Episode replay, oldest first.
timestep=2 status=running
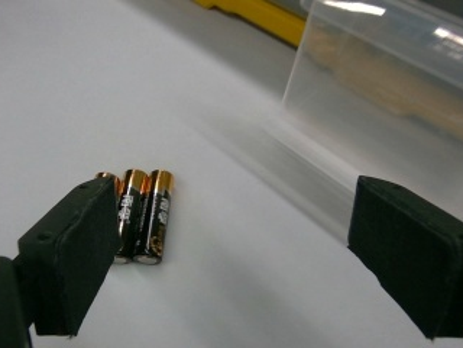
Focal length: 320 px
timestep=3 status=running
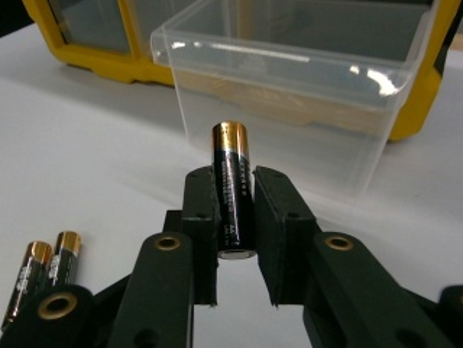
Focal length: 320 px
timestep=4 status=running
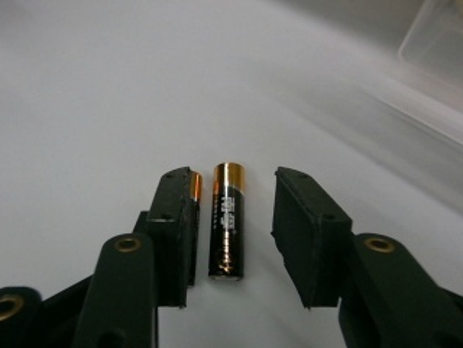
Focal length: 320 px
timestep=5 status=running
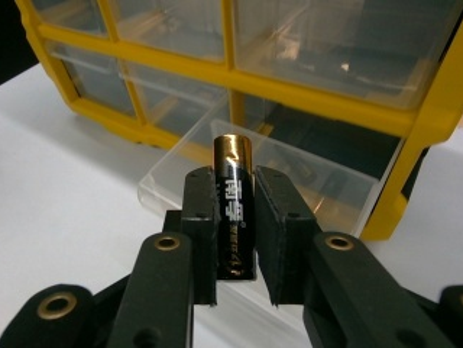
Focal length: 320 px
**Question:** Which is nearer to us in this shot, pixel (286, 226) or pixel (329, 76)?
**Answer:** pixel (286, 226)

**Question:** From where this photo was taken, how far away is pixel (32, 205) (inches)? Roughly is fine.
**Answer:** 12

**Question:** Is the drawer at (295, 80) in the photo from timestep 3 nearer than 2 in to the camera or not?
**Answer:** no

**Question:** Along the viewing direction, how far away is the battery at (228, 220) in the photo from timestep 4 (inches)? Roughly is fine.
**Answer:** 5

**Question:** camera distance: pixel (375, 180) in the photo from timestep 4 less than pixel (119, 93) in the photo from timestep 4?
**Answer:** yes

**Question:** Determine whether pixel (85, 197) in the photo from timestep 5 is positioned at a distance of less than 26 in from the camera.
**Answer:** yes

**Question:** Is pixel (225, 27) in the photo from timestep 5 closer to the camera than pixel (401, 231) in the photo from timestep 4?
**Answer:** no

